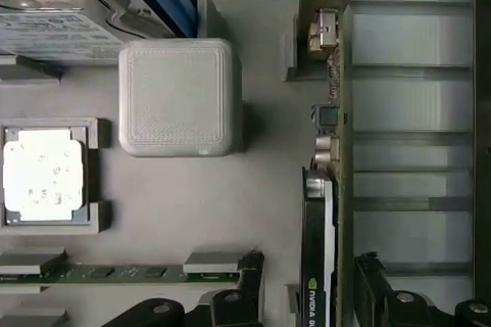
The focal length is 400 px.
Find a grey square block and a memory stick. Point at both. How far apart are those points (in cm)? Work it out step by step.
Grey square block: at (180, 97), depth: about 9.5 cm
Memory stick: at (105, 274), depth: about 21.6 cm
Gap in the image plane: about 10.9 cm
Depth gap = 21.6 - 9.5 = 12.1 cm
Straight-line distance = sqrt(gap in the image plane^2 + depth gap^2) = sqrt(10.9^2 + 12.1^2) = 16.3 cm
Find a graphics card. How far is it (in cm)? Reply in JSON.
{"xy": [320, 230], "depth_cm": 16.1}
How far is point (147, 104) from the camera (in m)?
0.10
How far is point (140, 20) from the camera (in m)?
0.15
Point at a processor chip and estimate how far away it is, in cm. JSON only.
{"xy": [44, 174], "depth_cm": 21.8}
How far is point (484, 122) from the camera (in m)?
0.23
